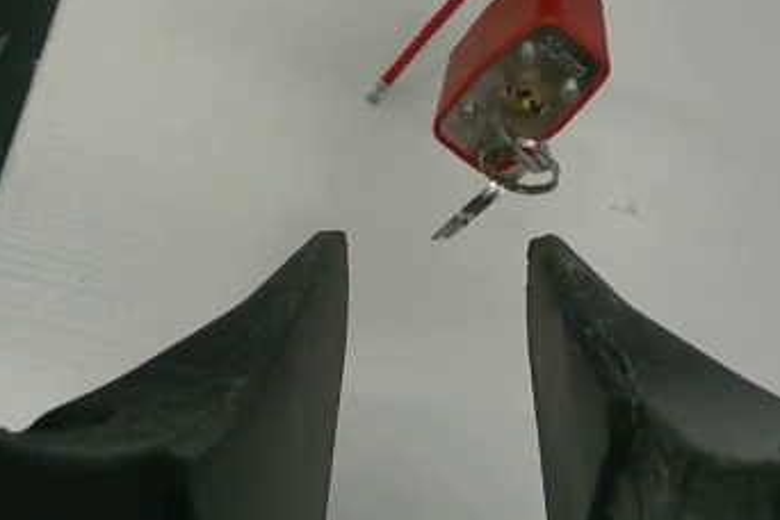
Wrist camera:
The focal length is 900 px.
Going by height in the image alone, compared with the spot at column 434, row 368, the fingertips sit higher.
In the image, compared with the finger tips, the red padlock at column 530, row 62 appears higher.
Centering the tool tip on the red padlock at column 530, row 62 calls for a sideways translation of 0.016 m to the right.
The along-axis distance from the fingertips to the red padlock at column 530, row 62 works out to 0.030 m.
